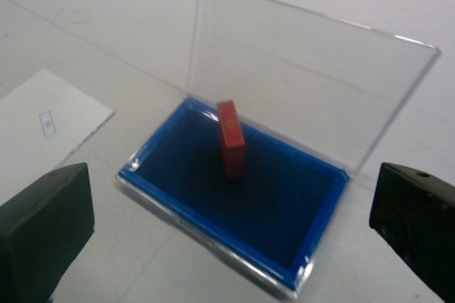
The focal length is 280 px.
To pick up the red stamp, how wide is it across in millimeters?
12 mm.
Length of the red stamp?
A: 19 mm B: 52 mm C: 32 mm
B: 52 mm
